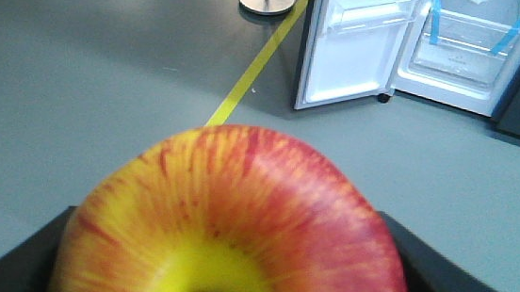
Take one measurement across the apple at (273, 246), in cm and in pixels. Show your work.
Real size ≈ 6.4 cm
Edge pixels: (59, 246), (394, 246)
Apparent size = 394 - 59 = 335 px
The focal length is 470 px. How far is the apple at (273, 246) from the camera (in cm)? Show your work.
Distance from the camera = focal length * real size / apparent size = 470 * 6.4 / 335 = 9.0 cm
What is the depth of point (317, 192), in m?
0.088
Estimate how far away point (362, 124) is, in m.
1.684
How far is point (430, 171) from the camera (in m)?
1.533
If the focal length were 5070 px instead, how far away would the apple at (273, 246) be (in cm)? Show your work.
Distance from the camera = focal length * real size / apparent size = 5070 * 6.4 / 335 = 96.9 cm
